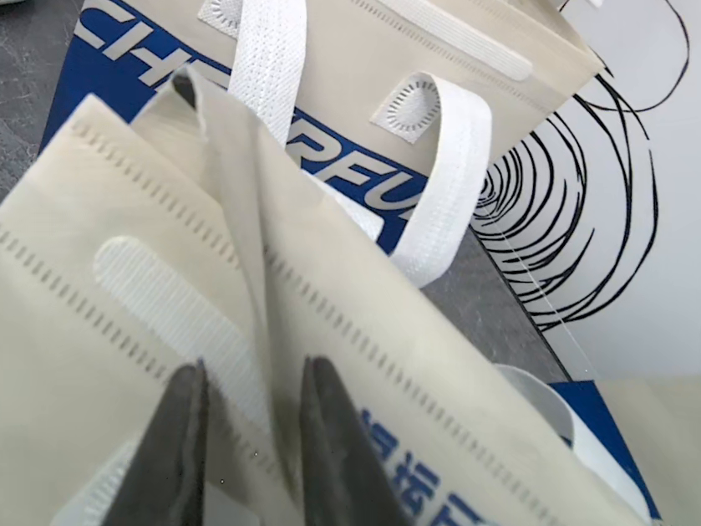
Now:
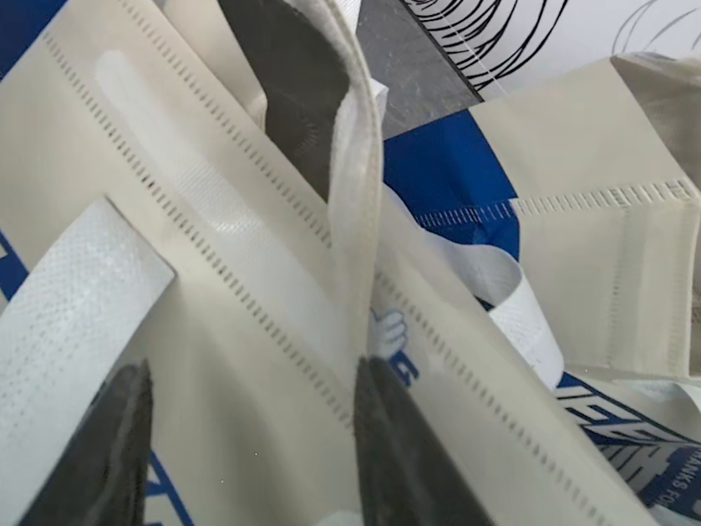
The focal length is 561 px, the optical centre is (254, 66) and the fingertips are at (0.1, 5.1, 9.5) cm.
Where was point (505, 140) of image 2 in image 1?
[649, 439]
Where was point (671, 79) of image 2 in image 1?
out of view
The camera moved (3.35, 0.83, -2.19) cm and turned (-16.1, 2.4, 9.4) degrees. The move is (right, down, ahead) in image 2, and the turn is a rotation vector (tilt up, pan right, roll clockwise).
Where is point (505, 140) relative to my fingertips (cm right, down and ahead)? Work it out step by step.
Match in image 1: (649, 439)
Lens distortion: small
Without the rotation = (649, 439) rotated by (16.1, -2.4, -9.4) degrees = (609, 182)
Parallax in x = 609 - 505 = 104 px
Pixels from centre = 609 - 254 = 355 px
Depth = (focal length * move right - pixels from centre * move ahead) / parallax = (561 * 3.35 - 355 * (-2.19)) / 104 = (1879.35 - (-777.45)) / 104 = 2656.8 / 104 = 25.5 cm
Right of the camera ≈ 11.5 cm
Down from the camera ≈ 3.1 cm
Offset = (right, down, depth) - fingertips = (11.5, 3.1, 25.5) - (0.1, 5.1, 9.5) = (11.4, -2.0, 16.0) cm
Would closing now pinch that exact spot? no
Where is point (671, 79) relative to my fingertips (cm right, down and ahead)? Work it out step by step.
Match in image 1: out of view, so can't triangulate
Estimated depth ≈ 18.6 cm
Right of the camera = (x - centre x) * depth / focal length = (671 - 254) * 18.6 / 561 = 13.8 cm
Down from the camera = (y - centre y) * depth / focal length = (79 - 66) * 18.6 / 561 = 0.4 cm
Offset = (right, down, depth) - fingertips = (13.8, 0.4, 18.6) - (0.1, 5.1, 9.5) = (13.7, -4.7, 9.1) cm
Would closing now pinch that exact spot? no
